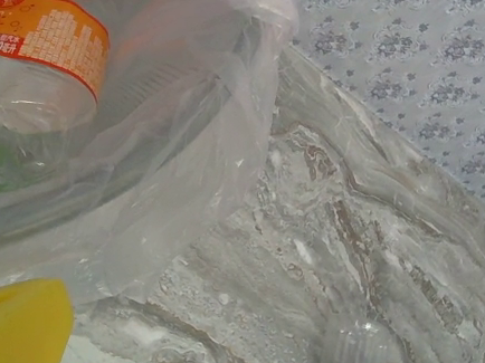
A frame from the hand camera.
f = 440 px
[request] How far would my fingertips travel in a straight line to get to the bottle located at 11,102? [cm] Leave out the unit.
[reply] 14.6
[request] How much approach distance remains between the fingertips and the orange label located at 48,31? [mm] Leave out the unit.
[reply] 121
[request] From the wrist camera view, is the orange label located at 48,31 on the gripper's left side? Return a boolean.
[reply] True
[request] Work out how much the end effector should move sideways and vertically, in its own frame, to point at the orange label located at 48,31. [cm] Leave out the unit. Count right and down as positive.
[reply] -10.4, -3.2
